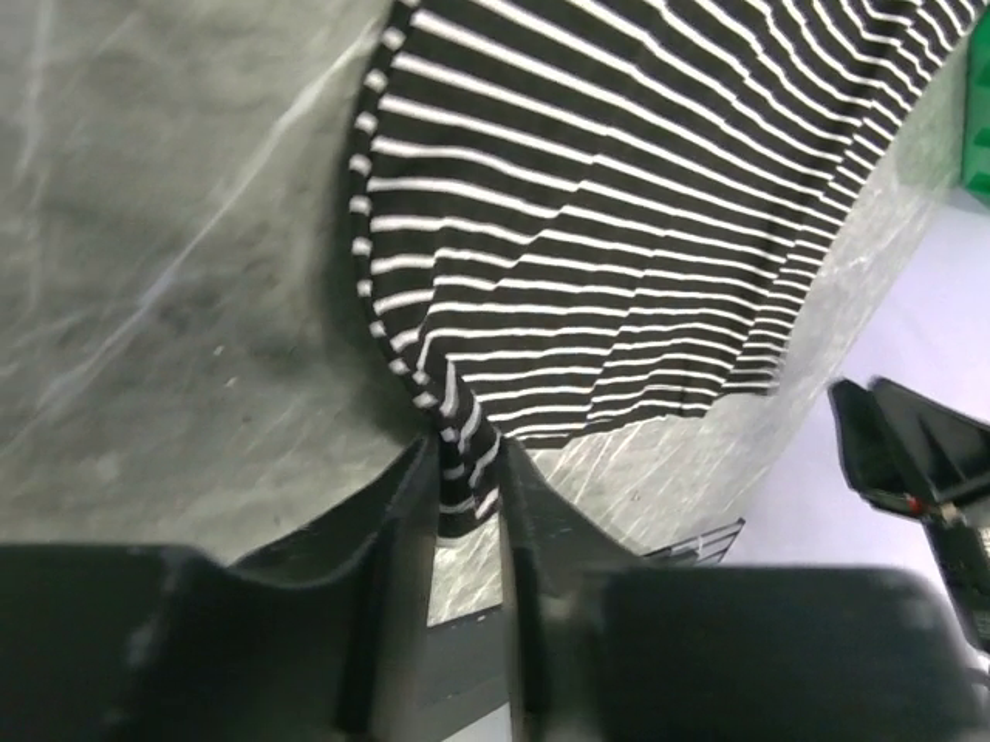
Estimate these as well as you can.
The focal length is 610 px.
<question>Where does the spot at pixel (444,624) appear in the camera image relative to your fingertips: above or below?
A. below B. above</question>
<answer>A.</answer>
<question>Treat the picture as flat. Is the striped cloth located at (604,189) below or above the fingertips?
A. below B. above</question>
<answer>B.</answer>
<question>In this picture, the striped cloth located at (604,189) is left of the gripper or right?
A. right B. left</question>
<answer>A.</answer>
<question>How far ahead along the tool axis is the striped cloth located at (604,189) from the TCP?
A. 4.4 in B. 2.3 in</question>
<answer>A.</answer>
